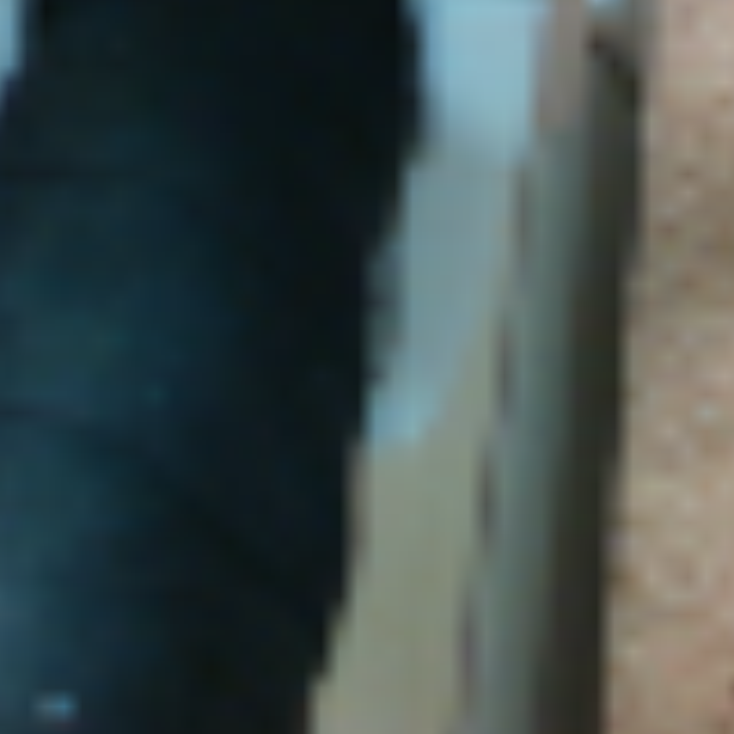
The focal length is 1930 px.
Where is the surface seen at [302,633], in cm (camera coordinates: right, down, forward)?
(-0.4, 1.7, 12.4)

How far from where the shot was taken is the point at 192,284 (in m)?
0.125

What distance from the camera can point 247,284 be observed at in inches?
4.99

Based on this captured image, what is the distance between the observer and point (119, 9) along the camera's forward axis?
136mm

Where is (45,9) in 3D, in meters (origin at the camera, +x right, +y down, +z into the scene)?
(-0.024, -0.027, 0.142)

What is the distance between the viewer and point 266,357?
12.6 centimetres

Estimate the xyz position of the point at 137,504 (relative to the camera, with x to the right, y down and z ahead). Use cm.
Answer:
(-1.4, 0.8, 11.6)

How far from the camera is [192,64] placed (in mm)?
133

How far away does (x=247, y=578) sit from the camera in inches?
4.70

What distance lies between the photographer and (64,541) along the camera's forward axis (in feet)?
0.374

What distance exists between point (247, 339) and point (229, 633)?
0.020m

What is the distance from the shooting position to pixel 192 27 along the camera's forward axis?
13.5 cm

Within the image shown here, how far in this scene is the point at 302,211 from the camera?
0.132 metres
